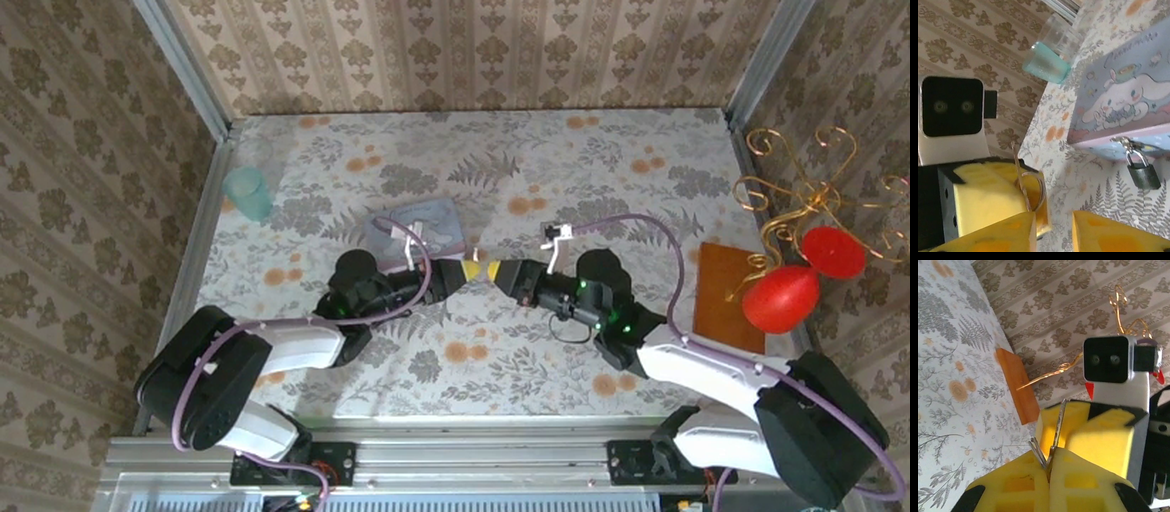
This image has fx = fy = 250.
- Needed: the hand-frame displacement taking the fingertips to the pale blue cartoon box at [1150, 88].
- right: 9.6 centimetres, then up: 0.7 centimetres, then forward: 16.1 centimetres
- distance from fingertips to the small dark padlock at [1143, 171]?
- 19.8 centimetres
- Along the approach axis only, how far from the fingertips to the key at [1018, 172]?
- 4.4 centimetres
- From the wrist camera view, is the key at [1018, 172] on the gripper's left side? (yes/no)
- yes
